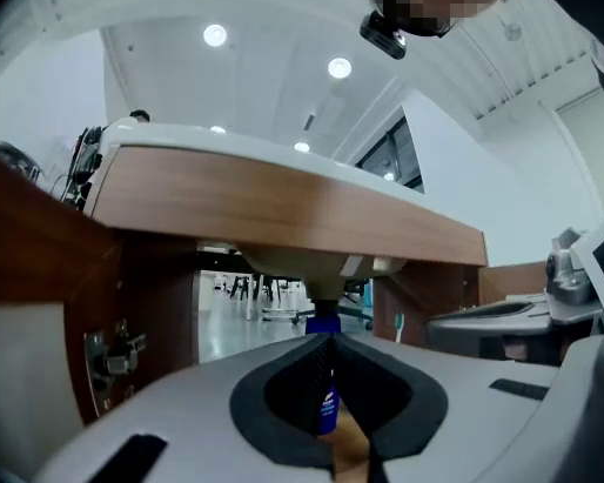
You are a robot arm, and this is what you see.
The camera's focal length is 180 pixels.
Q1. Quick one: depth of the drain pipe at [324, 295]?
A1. 31.1 centimeters

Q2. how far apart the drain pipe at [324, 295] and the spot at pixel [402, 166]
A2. 445.5 centimeters

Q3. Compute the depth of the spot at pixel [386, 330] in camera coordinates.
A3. 49.5 centimeters

